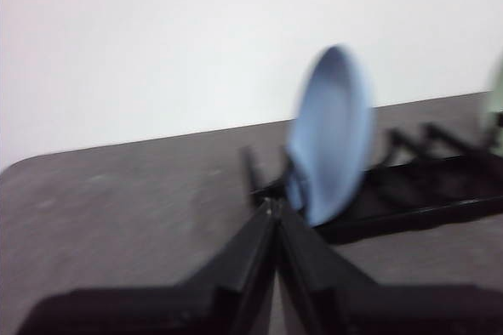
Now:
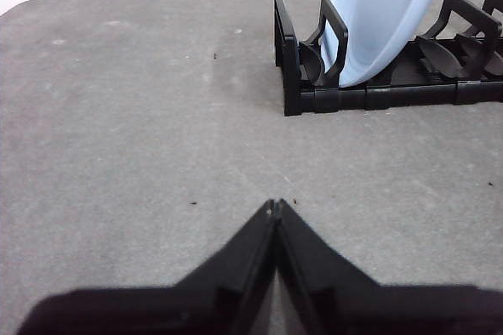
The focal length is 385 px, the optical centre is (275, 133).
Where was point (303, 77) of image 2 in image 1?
hidden
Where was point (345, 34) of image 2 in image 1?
[307, 177]
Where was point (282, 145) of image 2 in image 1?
hidden
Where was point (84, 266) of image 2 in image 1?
out of view
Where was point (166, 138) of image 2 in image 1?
hidden
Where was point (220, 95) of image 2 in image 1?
[201, 244]
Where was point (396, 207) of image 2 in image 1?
out of view
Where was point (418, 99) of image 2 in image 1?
[384, 229]
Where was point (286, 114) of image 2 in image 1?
hidden
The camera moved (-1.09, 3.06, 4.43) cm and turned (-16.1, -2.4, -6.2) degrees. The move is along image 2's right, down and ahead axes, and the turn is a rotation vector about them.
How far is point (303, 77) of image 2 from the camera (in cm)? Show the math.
Same point in image 1: hidden, so can't triangulate
Depth by eye ≈ 40.5 cm
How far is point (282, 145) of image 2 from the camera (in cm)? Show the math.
Same point in image 1: hidden, so can't triangulate
Depth by eye ≈ 33.5 cm
